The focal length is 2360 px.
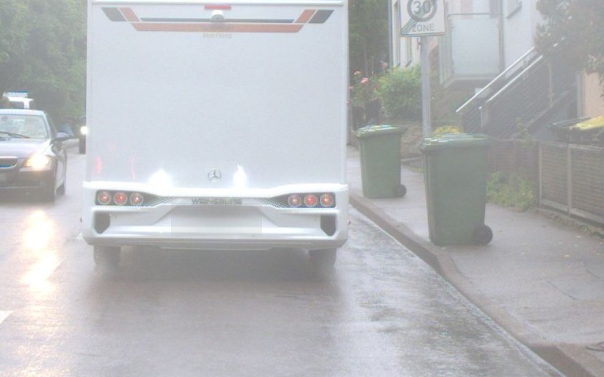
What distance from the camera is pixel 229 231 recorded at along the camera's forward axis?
19.3 metres

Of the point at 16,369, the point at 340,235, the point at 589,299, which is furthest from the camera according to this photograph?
the point at 340,235

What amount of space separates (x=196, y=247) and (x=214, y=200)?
415mm

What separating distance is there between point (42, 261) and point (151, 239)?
309 cm

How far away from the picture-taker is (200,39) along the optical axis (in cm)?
1934

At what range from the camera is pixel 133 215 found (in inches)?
759

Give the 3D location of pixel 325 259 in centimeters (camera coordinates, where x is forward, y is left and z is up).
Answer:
(1994, -20, -59)

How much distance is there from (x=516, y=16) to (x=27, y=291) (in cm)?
3116

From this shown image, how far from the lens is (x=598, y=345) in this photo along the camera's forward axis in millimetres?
14019

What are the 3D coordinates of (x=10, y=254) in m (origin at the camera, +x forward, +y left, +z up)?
(23.29, 2.88, -0.65)

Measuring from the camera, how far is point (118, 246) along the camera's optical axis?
1930 centimetres

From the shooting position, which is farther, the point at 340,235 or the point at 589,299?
the point at 340,235

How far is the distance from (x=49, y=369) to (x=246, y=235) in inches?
235

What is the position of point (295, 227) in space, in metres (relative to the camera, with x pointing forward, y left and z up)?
(19.36, 0.05, -0.32)

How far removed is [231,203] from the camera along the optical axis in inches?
759

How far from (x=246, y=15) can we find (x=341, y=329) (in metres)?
2.68

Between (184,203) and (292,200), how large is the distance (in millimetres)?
887

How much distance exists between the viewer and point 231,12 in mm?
19360

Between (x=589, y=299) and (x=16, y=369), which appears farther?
(x=589, y=299)

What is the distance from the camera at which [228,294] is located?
19224 mm

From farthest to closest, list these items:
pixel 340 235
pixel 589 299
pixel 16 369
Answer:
pixel 340 235, pixel 589 299, pixel 16 369

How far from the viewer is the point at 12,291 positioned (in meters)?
18.8
